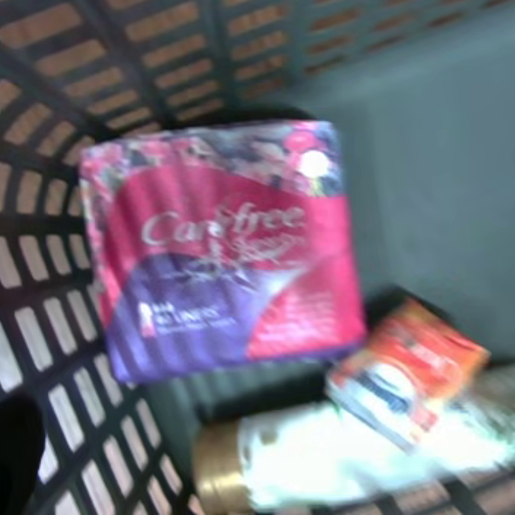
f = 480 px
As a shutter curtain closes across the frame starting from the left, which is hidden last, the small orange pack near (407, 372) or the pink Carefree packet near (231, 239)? The small orange pack
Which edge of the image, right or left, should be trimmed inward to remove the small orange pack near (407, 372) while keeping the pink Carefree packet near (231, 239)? Right
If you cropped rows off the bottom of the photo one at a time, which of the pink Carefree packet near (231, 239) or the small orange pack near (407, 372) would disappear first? The small orange pack
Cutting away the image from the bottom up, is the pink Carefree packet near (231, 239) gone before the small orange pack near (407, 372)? No
